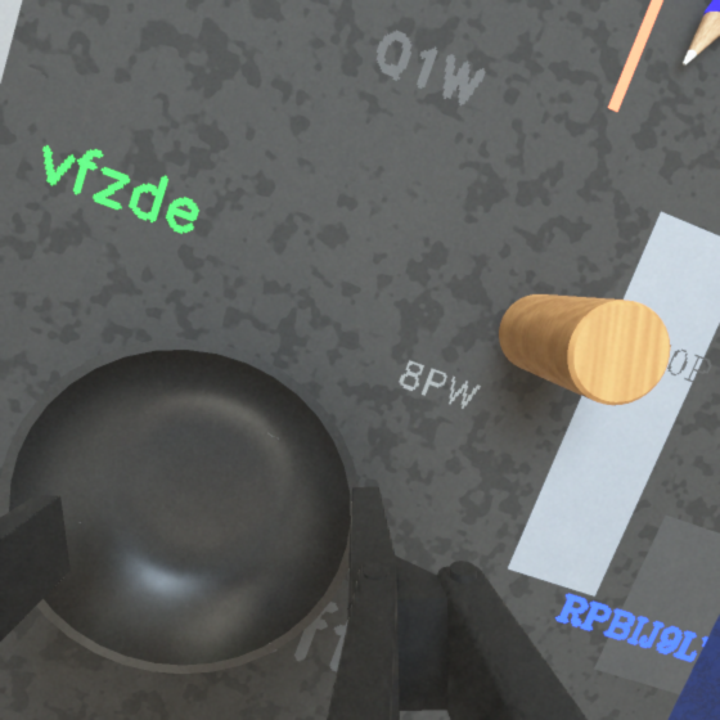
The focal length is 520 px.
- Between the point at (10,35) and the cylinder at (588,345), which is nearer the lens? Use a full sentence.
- The nearer to the camera, of the cylinder at (588,345) and the point at (10,35), is the cylinder at (588,345).
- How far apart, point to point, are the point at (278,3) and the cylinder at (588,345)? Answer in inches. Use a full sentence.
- Measured in 3D, the distance from the point at (278,3) to the cylinder at (588,345) is 5 in.
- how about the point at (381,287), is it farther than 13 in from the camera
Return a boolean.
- False
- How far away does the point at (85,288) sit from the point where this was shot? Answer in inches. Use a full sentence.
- The point at (85,288) has a depth from the camera of 7 in.
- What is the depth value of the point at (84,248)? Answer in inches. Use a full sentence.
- Along the camera's viewing axis, the point at (84,248) is 7 in out.
